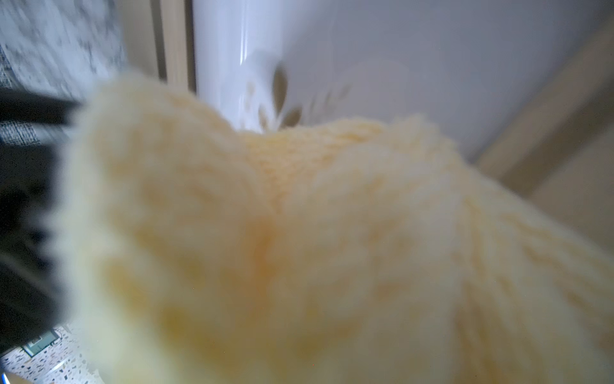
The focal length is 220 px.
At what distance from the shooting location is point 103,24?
0.424 feet

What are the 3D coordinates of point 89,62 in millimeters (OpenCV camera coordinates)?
(-151, -83, 153)

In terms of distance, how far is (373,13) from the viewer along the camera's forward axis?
0.06m

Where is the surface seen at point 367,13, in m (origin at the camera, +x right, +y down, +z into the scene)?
(0.018, -0.044, 0.058)

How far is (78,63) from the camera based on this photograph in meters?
0.16

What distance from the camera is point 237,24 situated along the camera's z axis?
3.15 inches

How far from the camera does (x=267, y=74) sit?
8.5 centimetres

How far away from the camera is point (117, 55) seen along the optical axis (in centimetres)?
13.7

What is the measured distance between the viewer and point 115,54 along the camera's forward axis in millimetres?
137

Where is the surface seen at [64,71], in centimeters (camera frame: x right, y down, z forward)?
(-19.6, -9.0, 17.8)

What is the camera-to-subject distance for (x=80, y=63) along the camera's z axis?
0.521 ft

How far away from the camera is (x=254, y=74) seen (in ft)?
0.29
